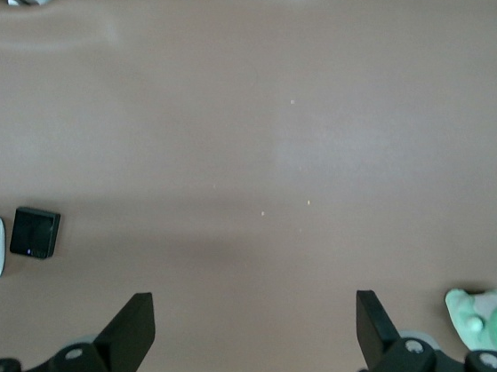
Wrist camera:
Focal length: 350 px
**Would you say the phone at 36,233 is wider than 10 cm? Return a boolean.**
false

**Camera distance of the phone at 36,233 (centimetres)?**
60.0

